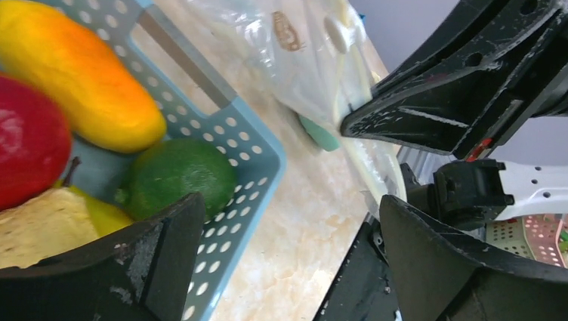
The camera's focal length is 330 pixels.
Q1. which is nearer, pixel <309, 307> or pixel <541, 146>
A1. pixel <309, 307>

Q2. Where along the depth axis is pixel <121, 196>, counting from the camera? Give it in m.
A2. about 0.202 m

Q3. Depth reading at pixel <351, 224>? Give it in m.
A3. about 0.431 m

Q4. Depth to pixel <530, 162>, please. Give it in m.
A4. about 0.671 m

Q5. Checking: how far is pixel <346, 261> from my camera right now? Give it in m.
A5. about 0.404 m

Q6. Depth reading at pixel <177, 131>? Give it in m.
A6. about 0.275 m

